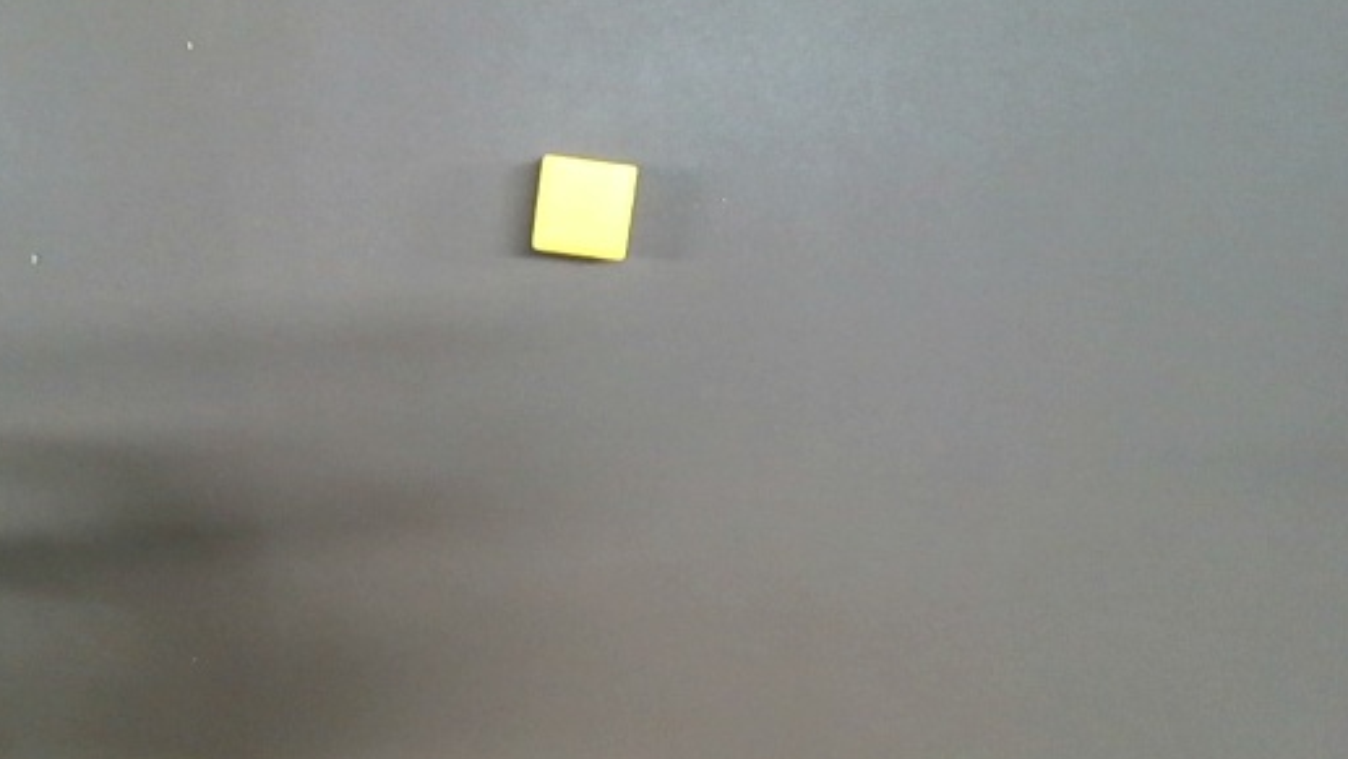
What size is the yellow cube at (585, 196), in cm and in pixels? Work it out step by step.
Actual span: about 4.9 cm
Edge pixels: (578, 254), (590, 161)
Span in pixels = sqrt((590 - 578)^2 + (254 - 161)^2) = 94 px
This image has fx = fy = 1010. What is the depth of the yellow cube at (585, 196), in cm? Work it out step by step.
Distance = focal length * actual span / span in pixels = 1010 * 4.9 / 94 = 52.6 cm
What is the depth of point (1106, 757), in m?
0.657
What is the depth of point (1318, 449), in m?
0.604
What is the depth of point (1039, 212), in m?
0.572
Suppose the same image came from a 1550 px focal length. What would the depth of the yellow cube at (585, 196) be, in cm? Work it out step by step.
Distance = focal length * actual span / span in pixels = 1550 * 4.9 / 94 = 80.8 cm
